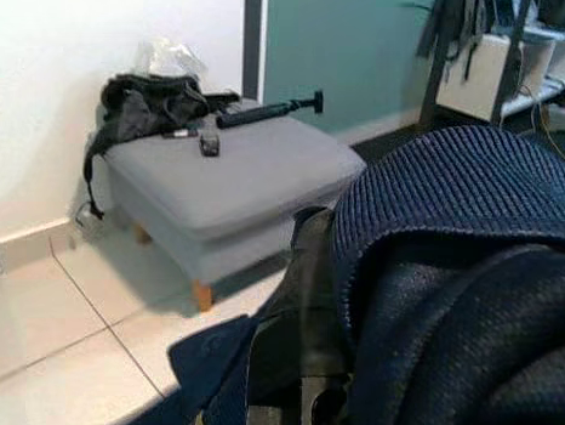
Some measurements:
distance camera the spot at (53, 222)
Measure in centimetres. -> About 124.3 cm.
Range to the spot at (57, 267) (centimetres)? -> About 123.4 cm.
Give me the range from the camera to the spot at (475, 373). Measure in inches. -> About 2.8 in.
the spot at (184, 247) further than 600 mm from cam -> Yes.
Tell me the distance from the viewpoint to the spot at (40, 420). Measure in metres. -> About 0.924 m.
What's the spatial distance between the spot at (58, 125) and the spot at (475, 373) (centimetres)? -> About 122.5 cm.
